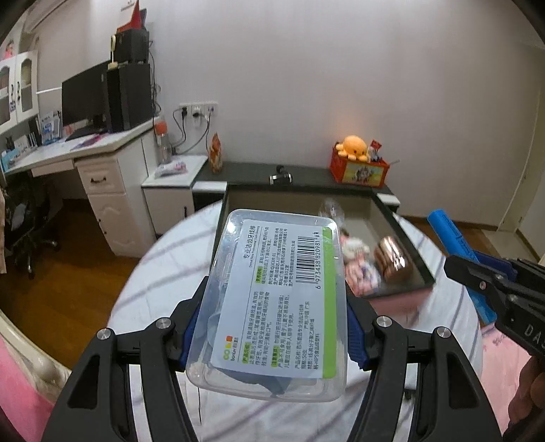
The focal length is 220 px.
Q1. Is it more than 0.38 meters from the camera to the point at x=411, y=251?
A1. Nope.

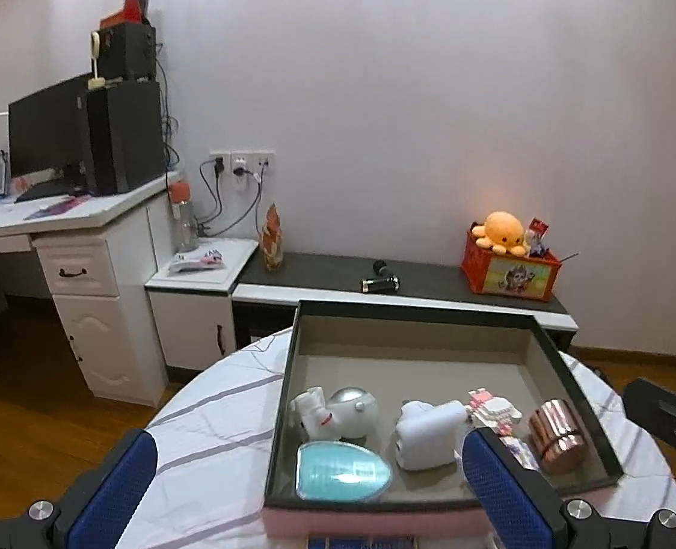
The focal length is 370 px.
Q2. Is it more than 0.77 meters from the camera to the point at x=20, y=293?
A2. Yep.

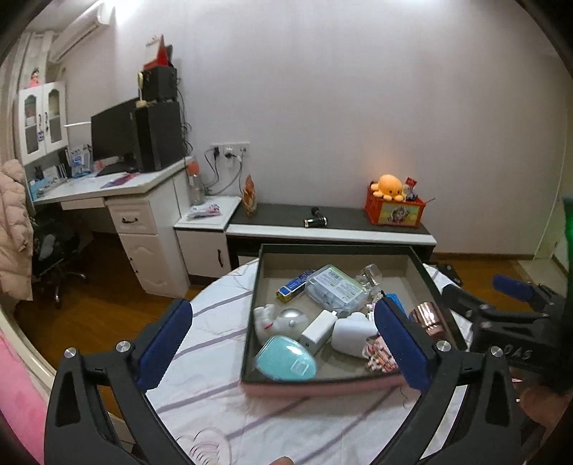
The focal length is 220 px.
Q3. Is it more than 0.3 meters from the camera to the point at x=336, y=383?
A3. Nope.

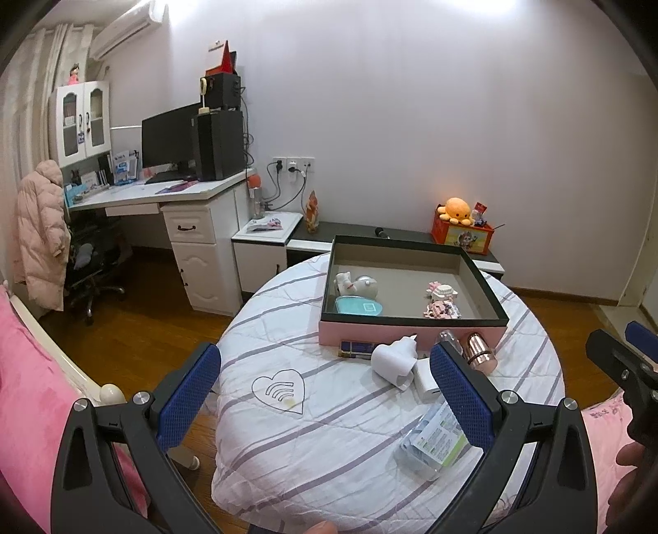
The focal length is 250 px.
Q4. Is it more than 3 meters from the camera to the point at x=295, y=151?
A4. Nope.

